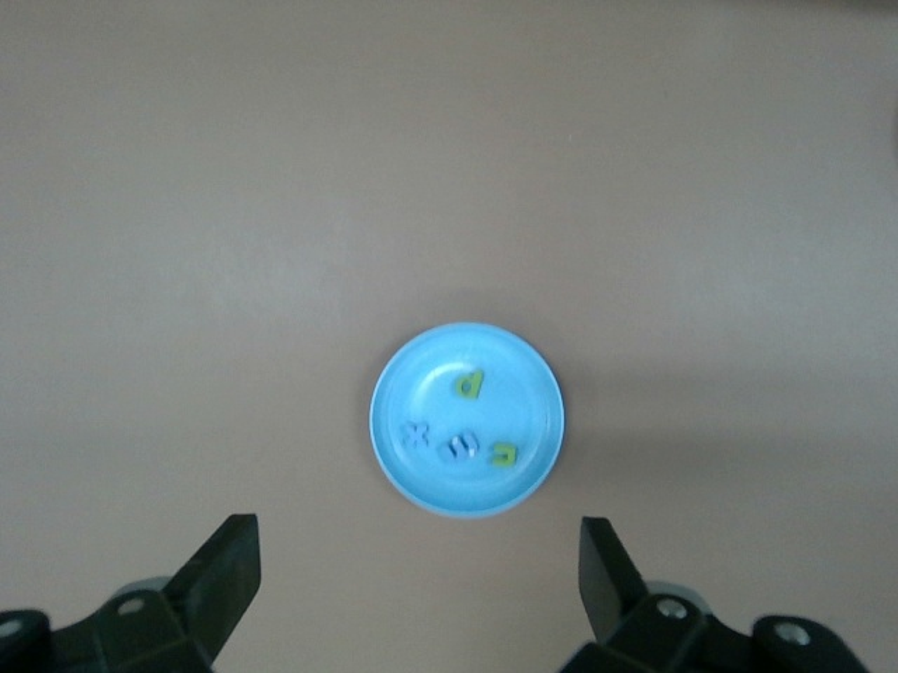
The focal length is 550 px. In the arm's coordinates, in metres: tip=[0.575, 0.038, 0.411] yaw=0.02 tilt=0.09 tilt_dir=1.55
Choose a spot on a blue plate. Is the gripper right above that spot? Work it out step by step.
Blue plate: at (466, 405)
Going straight down, the gripper lands at: (444, 401)
Error right in the image ≈ 0.024 m
Error up in the image ≈ -0.005 m
Image right, in the arm's axes = (cos(yaw), sin(yaw)) = (cos(0.02), sin(0.02)) = (1.000, 0.020)
Image up, in the arm's axes = (-sin(yaw), cos(yaw)) = (-0.020, 1.000)
Move = error right * image right + error up * image up = 0.024 * (1.000, 0.020) + (-0.005) * (-0.020, 1.000) = (0.024, -0.005) m
Goal = tip + move = (0.575, 0.038) + (0.024, -0.005) = (0.599, 0.033) m
Distance to move = sqrt(0.024^2 + (-0.005)^2) = 0.025 m
Lined up (within 0.02 m)? 0.025 >= 0.02, so no
